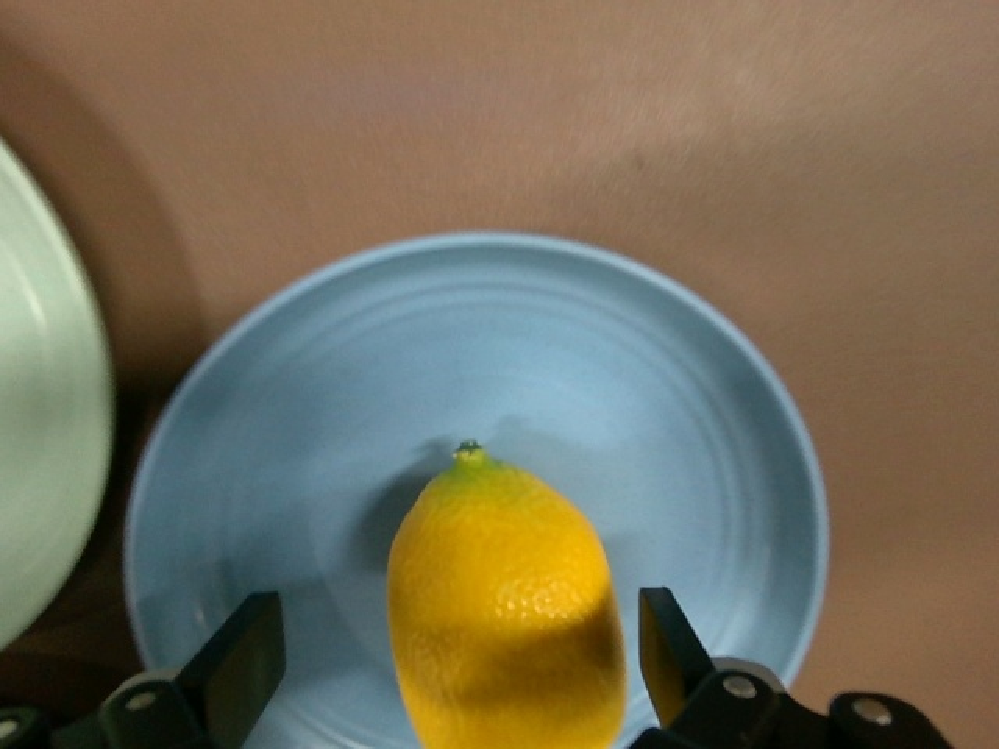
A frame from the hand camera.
Prompt: Which way is the lemon, left or right of the gripper jaws? Return JSON.
Response: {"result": "right"}

